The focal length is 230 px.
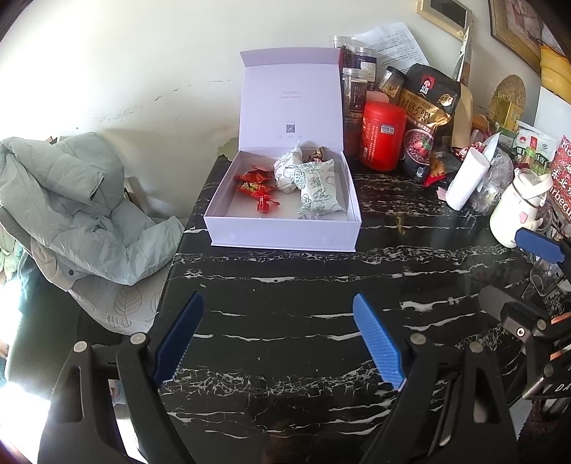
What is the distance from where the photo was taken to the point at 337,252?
33.0 cm

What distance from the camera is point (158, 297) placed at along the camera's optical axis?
22.69 inches

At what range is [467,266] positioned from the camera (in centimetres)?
29.1

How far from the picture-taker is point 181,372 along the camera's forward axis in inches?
8.15

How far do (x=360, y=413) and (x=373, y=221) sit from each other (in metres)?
0.30

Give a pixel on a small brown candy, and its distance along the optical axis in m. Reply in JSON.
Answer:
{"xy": [317, 153], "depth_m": 0.431}

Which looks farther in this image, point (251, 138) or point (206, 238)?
point (251, 138)

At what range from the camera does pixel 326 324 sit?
253mm

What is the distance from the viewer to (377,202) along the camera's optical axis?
1.348ft

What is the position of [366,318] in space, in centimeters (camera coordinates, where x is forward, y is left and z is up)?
(9.5, -3.8, -4.1)

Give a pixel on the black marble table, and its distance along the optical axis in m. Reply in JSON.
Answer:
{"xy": [286, 324], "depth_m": 0.256}

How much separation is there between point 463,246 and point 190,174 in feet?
2.74

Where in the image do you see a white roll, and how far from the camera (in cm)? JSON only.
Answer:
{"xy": [467, 178], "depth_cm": 33.6}

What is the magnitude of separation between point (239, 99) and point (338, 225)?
512 mm

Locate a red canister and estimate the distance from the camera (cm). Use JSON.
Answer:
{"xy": [383, 141], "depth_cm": 43.2}

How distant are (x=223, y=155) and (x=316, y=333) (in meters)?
0.51

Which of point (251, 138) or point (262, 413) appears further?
point (251, 138)

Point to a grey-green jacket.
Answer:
(66, 200)

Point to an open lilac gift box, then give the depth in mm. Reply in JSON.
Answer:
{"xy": [282, 235], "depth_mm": 317}

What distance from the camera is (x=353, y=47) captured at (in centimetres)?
42.1

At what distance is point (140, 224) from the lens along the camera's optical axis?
715 millimetres

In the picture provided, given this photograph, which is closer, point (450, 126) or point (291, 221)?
point (291, 221)

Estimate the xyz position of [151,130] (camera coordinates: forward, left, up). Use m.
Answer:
(0.612, 0.456, 0.347)
